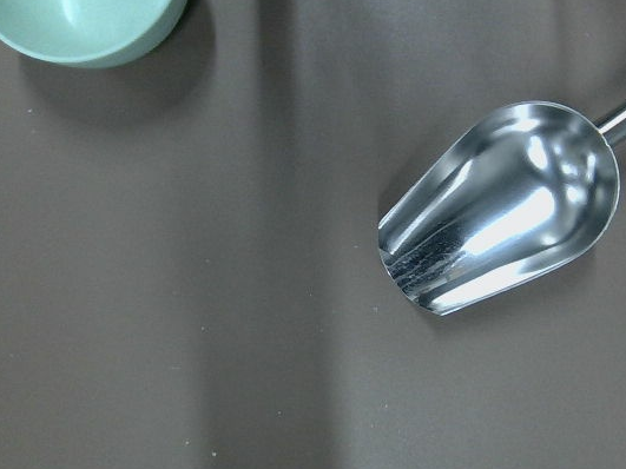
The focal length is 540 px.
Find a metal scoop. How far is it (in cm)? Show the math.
Position in the image: (520, 196)
Edge pixels: (544, 103), (605, 229)
Apparent size = sqrt((605 - 544)^2 + (229 - 103)^2) = 140 px
Real size: about 8.0 cm
Depth = focal length * real size / apparent size = 540 * 8.0 / 140 = 30.9 cm
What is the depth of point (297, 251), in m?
0.35
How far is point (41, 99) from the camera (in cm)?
36.2
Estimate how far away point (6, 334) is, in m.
0.36
